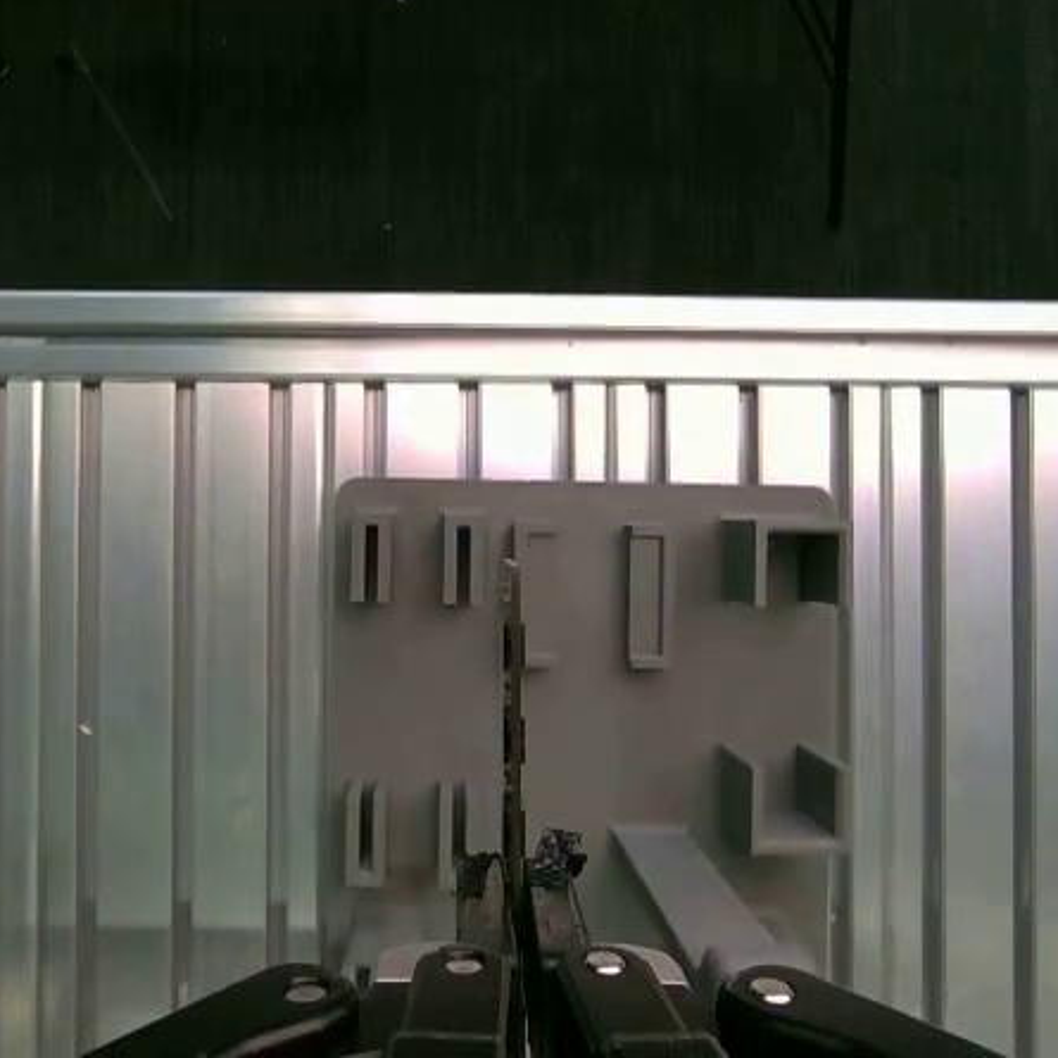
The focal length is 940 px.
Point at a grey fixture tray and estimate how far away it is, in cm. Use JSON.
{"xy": [678, 605], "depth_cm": 39.1}
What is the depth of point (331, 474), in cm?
39.6
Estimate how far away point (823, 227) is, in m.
1.230
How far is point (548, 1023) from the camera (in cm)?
11.4
